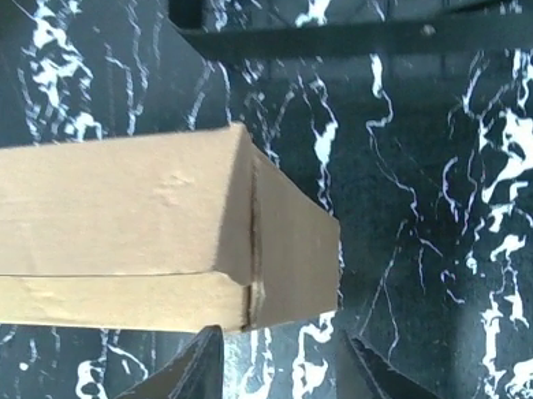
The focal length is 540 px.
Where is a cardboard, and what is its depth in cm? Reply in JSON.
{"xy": [174, 232], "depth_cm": 15.9}
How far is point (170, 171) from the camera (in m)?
0.174
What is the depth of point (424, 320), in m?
0.344
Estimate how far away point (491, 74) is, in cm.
33.8
